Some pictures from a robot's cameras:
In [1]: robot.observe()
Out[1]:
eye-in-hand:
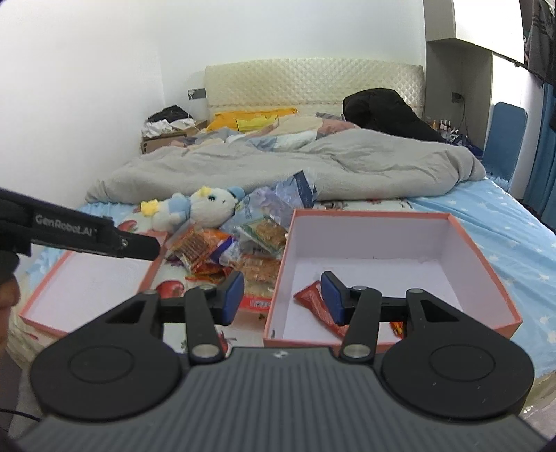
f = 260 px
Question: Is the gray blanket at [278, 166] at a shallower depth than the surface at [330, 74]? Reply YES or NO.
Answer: YES.

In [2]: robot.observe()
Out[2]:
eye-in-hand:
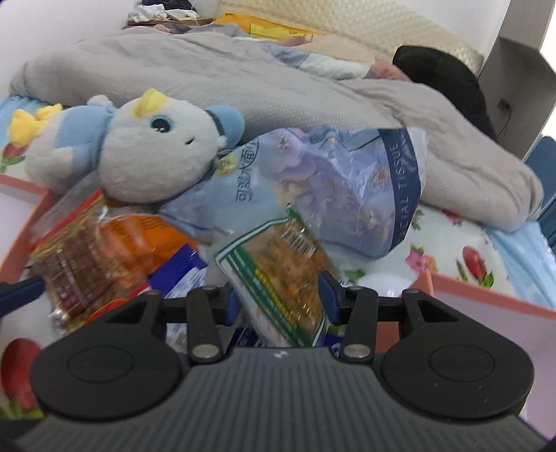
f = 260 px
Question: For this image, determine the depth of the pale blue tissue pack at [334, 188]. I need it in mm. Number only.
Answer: 231

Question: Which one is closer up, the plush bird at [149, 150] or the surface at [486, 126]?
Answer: plush bird at [149, 150]

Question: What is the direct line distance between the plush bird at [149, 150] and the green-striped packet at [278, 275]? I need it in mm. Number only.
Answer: 149

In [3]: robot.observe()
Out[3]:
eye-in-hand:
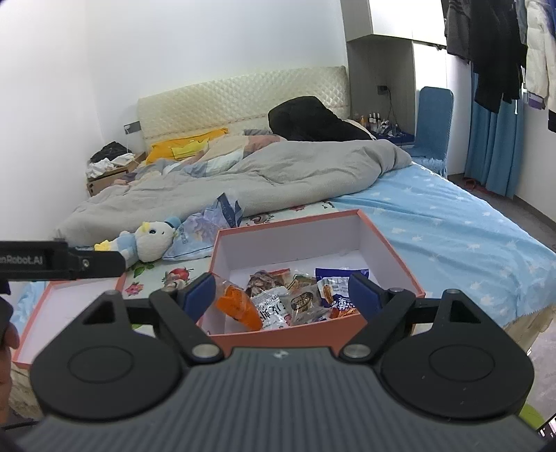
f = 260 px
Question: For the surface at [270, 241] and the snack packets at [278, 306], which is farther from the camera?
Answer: surface at [270, 241]

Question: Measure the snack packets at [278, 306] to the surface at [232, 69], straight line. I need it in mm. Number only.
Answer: 2019

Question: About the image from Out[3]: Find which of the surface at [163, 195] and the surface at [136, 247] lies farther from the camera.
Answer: surface at [163, 195]

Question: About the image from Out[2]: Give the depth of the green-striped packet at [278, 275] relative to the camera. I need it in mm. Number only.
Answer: 185

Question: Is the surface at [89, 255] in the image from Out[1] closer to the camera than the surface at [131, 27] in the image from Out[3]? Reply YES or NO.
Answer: YES.

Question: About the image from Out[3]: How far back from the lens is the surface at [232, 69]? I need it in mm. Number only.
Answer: 1872

